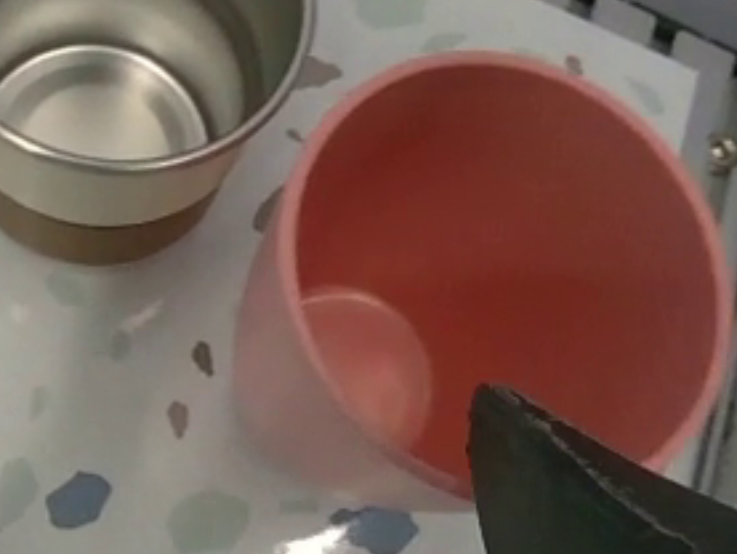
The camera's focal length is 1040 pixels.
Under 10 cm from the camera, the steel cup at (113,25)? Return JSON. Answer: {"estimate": false}
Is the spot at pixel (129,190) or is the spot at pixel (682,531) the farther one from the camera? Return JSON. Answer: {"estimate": "spot at pixel (129,190)"}
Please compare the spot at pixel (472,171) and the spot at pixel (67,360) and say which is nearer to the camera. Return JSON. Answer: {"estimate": "spot at pixel (472,171)"}
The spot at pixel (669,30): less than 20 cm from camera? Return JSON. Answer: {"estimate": false}
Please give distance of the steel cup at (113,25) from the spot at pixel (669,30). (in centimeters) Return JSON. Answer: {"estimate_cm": 19.3}
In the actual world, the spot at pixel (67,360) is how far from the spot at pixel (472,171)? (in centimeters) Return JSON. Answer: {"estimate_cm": 11.0}
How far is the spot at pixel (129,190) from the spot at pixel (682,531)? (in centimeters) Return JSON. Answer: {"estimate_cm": 12.7}
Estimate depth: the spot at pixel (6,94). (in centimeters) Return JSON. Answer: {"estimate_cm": 26.2}
